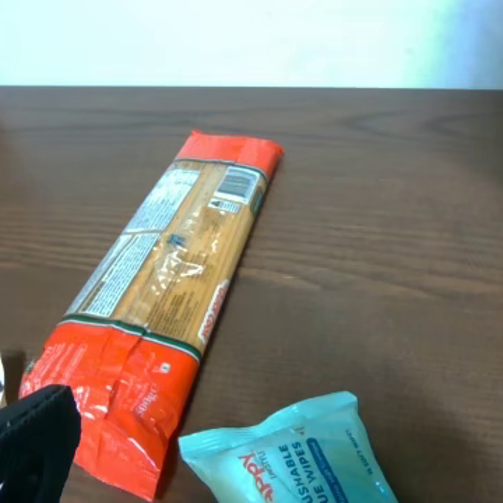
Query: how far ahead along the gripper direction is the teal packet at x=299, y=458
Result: 5.5 centimetres
